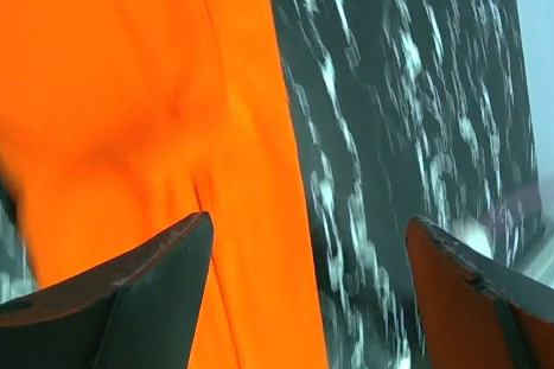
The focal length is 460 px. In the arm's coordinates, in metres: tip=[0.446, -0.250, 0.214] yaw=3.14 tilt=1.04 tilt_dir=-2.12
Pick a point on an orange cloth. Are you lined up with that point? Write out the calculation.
Orange cloth: pixel (108, 63)
Going straight down, the gripper lands at: (109, 184)
Error right in the image: about 0.000 m
Error up in the image: about 0.076 m
Image right, in the arm's axes = (cos(yaw), sin(yaw)) = (cos(3.14), sin(3.14)) = (-1.000, 0.002)
Image up, in the arm's axes = (-sin(yaw), cos(yaw)) = (-0.002, -1.000)
Move = error right * image right + error up * image up = 0.000 * (-1.000, 0.002) + 0.076 * (-0.002, -1.000) = (0.000, -0.076) m
New position = tip + move = (0.446, -0.250) + (0.000, -0.076) = (0.446, -0.326) m
Length of the move = sqrt(0.000^2 + (-0.076)^2) = 0.076 m
Lined up (within 0.02 m)? 0.076 >= 0.02, so no
